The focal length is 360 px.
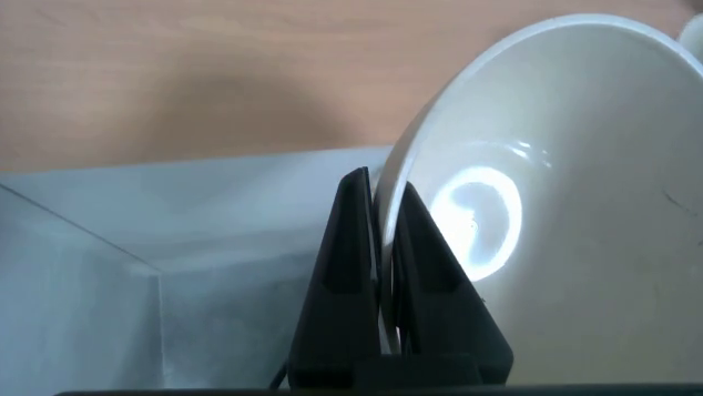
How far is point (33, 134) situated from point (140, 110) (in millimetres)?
59

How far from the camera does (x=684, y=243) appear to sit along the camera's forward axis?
14.2 cm

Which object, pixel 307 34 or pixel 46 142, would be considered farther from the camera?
pixel 307 34

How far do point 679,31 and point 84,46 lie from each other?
0.663m

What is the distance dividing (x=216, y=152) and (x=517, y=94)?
18.1 cm

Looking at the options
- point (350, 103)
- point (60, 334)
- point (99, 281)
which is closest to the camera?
point (350, 103)

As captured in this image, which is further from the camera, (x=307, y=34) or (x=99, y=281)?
(x=99, y=281)

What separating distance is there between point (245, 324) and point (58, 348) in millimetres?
564

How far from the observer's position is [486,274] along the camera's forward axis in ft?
0.558

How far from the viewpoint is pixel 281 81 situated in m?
0.271

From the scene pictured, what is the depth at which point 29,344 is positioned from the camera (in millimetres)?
327

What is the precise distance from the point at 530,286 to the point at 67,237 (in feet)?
1.462

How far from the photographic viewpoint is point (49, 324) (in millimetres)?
361

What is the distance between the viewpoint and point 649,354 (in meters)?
0.138

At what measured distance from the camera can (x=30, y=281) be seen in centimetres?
32.9

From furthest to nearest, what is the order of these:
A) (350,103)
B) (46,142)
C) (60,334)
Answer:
1. (60,334)
2. (350,103)
3. (46,142)

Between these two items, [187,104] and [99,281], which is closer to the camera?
[187,104]

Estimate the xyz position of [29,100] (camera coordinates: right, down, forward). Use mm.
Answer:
(-197, -60, 217)

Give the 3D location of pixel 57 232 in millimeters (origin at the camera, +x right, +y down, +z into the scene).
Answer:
(-297, 35, 356)

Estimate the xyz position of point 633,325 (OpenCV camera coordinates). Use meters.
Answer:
(0.116, 0.053, 0.146)

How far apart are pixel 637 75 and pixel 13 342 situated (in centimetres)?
46.6

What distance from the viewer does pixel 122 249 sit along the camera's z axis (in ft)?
1.768

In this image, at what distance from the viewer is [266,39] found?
0.926 ft
